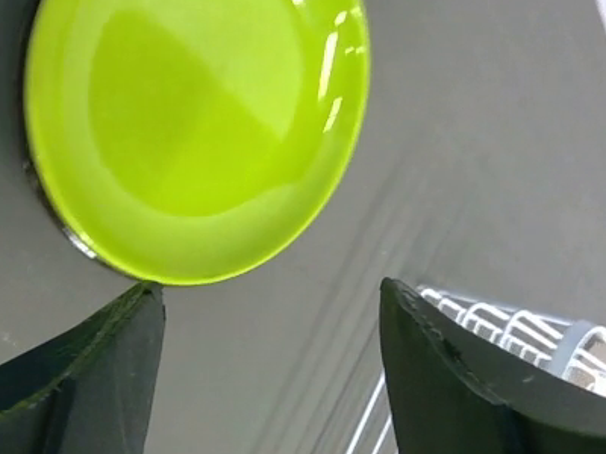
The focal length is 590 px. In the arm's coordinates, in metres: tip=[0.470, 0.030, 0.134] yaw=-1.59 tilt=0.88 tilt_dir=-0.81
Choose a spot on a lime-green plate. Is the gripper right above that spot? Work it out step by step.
Lime-green plate: pixel (199, 50)
Going straight down, the gripper lands at: (114, 216)
Offset right in the image: about 0.042 m
Offset up in the image: about 0.056 m
Image right, in the arm's axes = (cos(yaw), sin(yaw)) = (cos(-1.59), sin(-1.59)) = (-0.019, -1.000)
Image up, in the arm's axes = (-sin(yaw), cos(yaw)) = (1.000, -0.019)
Move = offset right * image right + offset up * image up = 0.042 * (-0.019, -1.000) + 0.056 * (1.000, -0.019) = (0.055, -0.043) m
New position = tip + move = (0.470, 0.030) + (0.055, -0.043) = (0.525, -0.013) m
Distance to move = sqrt(0.055^2 + (-0.043)^2) = 0.070 m
Lined up (within 0.02 m)? 0.070 >= 0.02, so no
